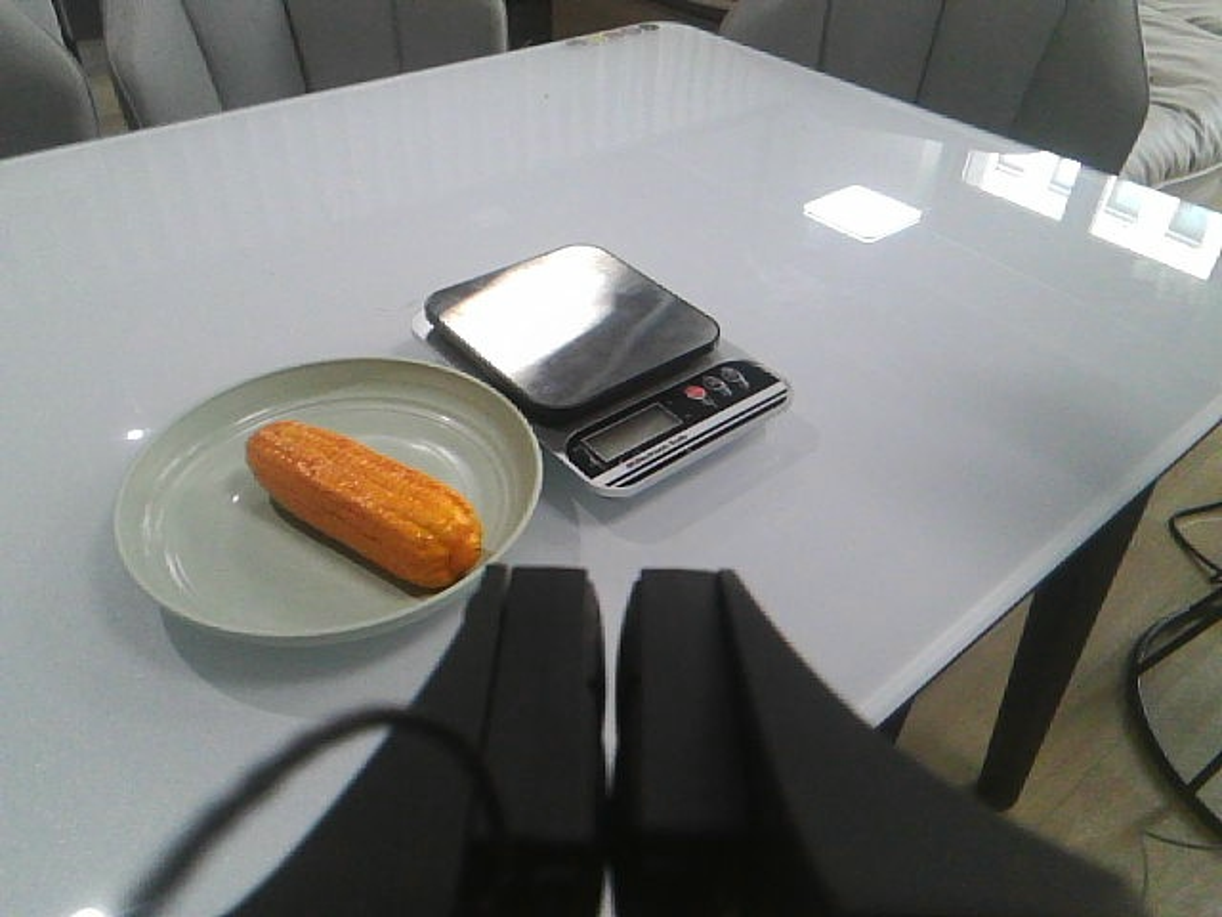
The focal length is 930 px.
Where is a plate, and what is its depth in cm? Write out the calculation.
Location: (205, 543)
Opposite edges: (117, 536), (541, 466)
Apparent span = sqrt((541 - 117)**2 + (536 - 466)**2) = 430 px
True span ~ 19.2 cm
Depth = focal length * true span / apparent span = 930 * 19.2 / 430 = 41.5 cm
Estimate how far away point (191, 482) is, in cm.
46.8
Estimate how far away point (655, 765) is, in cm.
8.2
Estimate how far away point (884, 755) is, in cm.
7.4
